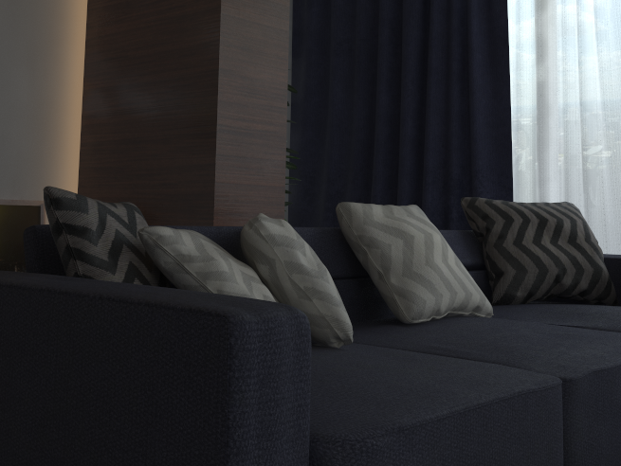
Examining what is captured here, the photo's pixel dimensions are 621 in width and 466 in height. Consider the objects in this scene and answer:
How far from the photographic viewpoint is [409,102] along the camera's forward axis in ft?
16.1

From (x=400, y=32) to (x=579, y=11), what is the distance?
45.2 inches

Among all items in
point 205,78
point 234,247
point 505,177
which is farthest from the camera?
point 505,177

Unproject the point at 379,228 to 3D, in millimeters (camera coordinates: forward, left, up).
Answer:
(2725, -223, 16)

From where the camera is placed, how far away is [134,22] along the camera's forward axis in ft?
13.3

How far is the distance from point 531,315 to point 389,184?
2145mm

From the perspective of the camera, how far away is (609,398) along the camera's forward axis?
2.13 m

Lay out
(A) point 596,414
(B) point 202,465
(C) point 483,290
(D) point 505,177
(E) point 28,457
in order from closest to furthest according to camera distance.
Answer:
(B) point 202,465, (E) point 28,457, (A) point 596,414, (C) point 483,290, (D) point 505,177

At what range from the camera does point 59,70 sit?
172 inches

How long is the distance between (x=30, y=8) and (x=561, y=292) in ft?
9.61

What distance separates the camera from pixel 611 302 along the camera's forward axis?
351cm

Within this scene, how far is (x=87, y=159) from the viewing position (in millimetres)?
4290

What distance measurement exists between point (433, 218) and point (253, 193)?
1.38 m

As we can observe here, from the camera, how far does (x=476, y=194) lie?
183 inches

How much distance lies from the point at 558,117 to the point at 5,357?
3514 millimetres

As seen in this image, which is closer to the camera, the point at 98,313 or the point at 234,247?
the point at 98,313

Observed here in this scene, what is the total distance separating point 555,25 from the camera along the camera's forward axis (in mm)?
4456

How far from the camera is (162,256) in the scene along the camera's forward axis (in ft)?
6.16

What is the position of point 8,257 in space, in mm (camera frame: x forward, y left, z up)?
(4166, 1491, -116)

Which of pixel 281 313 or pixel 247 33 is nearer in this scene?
pixel 281 313

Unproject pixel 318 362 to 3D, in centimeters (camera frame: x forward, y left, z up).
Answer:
(185, -2, -27)

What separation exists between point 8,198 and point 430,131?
2.33m

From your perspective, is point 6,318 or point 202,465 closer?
point 202,465
